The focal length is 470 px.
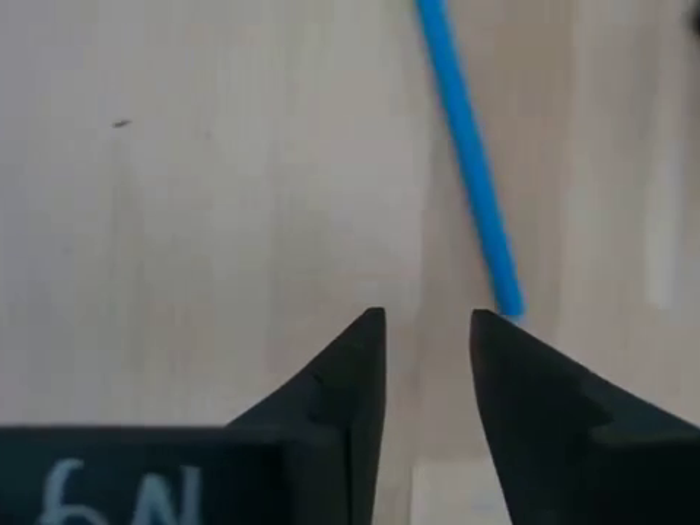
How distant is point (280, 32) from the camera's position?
0.462ft

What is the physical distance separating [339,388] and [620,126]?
145 mm

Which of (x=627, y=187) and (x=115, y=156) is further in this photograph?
(x=627, y=187)

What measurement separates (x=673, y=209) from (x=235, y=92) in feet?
0.508

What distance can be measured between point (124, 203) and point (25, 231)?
27mm

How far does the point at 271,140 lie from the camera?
141mm

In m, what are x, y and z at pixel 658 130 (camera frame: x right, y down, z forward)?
(0.110, -0.047, 0.161)

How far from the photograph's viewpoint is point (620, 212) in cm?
16.0

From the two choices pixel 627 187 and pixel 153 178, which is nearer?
pixel 153 178

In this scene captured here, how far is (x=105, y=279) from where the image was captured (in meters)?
0.136

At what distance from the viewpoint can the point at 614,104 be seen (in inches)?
6.22

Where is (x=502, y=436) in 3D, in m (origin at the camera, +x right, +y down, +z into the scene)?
(0.027, 0.031, 0.083)

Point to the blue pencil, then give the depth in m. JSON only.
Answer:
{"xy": [468, 161], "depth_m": 0.150}

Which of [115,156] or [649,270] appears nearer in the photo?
[115,156]

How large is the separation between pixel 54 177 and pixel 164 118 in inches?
1.31

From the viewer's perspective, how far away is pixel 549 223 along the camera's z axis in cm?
15.6

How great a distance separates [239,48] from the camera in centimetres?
13.9

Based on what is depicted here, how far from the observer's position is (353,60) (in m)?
0.144
